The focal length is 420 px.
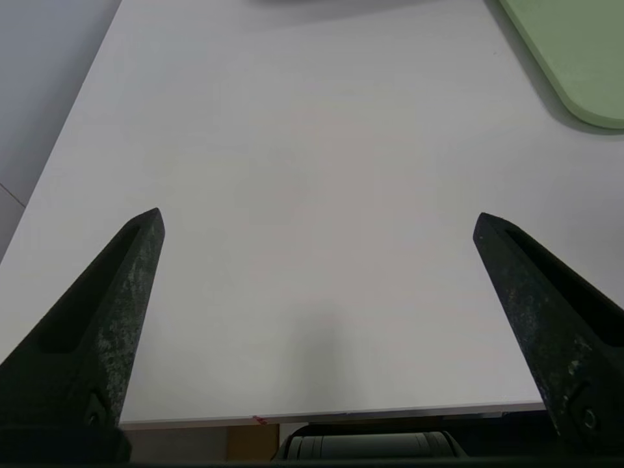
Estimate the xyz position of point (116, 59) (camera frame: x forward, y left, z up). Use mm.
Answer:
(458, 220, 196)

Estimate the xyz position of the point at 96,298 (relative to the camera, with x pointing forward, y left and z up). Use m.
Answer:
(0.083, 0.044, -0.013)

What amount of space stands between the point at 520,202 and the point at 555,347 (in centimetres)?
20.6

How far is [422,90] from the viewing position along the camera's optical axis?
351 mm

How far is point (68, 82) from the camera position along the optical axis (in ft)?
1.464

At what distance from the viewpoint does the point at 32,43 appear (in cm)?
39.9

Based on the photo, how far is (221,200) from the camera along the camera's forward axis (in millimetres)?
310

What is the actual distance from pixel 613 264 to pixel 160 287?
0.270m

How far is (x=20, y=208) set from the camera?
36.5 centimetres

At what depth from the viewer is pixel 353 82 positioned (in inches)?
14.61

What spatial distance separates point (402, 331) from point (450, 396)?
0.040m

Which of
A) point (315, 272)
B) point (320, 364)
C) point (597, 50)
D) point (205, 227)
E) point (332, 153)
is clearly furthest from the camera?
point (597, 50)

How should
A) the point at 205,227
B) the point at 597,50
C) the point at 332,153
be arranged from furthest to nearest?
the point at 597,50 → the point at 332,153 → the point at 205,227

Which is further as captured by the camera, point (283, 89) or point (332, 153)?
point (283, 89)

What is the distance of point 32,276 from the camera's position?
0.291 m

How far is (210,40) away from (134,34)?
0.110 metres

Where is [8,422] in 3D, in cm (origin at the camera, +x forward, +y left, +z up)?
(5.9, 4.5, -2.8)

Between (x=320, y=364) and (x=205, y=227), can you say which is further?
(x=205, y=227)

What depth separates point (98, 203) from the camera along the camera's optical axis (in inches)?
12.84

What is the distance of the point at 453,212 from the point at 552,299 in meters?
0.192

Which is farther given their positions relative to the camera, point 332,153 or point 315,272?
point 332,153

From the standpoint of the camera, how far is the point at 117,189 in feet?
1.090

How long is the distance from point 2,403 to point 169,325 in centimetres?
19.9
